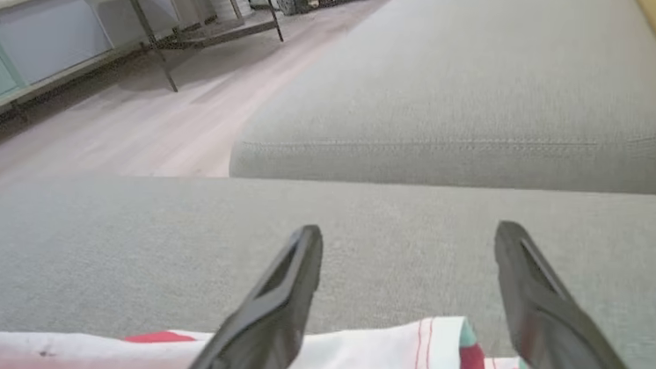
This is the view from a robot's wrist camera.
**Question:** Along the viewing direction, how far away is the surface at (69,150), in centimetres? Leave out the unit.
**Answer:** 179.5

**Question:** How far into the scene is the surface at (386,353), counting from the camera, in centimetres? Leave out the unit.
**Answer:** 14.8

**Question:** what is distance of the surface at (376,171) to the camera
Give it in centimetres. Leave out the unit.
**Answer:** 47.7

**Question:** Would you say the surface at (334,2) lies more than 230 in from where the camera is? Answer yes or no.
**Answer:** no

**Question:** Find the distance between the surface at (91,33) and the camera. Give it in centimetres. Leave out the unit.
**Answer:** 242.9

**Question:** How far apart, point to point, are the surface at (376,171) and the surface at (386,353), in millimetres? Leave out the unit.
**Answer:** 339

